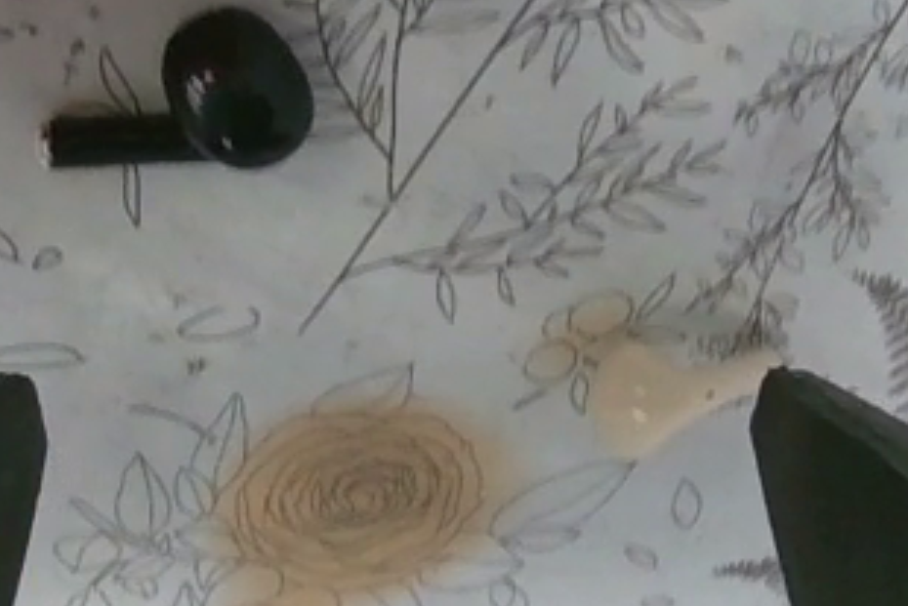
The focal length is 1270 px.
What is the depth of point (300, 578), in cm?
20.5
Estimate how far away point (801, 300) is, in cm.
19.0
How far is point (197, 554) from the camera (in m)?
0.20
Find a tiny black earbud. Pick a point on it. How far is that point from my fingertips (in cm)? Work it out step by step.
Where the fingertips would meet: pixel (394, 401), depth ≈ 14.9 cm
Tiny black earbud: pixel (238, 86), depth ≈ 14.1 cm
Forward = object depth − fingertip depth = 14.1 − 14.9 = -0.8 cm
Right of the fingertips ≈ -1.7 cm
Down from the fingertips ≈ -3.6 cm
Total distance = √(forward² + right² + down²) = √((-0.8)² + (-1.7)² + (-3.6)²) = 4.1 cm
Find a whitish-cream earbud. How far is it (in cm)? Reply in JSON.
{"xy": [651, 393], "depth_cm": 18.8}
